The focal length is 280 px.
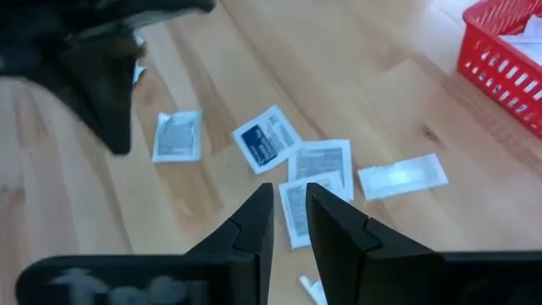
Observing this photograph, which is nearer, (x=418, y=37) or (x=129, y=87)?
(x=129, y=87)

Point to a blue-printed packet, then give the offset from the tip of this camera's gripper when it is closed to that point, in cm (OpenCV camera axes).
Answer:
[267,139], offset (-1.2, -2.9, 13.4)

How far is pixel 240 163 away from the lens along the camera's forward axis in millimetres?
241

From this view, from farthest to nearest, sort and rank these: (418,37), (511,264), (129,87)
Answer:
(418,37), (129,87), (511,264)

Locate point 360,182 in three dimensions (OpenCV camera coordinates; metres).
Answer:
(0.071, 0.024, 0.214)

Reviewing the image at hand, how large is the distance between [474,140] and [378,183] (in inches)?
3.18

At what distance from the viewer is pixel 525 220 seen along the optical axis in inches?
7.24

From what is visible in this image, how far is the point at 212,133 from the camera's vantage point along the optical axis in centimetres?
25.8

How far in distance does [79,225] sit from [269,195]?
239 millimetres

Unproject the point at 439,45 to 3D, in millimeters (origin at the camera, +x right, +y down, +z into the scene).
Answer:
(153, -95, 245)

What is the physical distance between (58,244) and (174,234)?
0.115 m

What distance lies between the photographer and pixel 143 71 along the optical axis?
11.98 inches

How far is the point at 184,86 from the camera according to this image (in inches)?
11.23

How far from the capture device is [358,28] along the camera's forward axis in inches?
10.58

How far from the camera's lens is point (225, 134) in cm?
25.4

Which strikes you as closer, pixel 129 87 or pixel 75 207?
pixel 129 87

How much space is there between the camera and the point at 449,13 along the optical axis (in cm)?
25.5

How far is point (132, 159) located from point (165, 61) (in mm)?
115
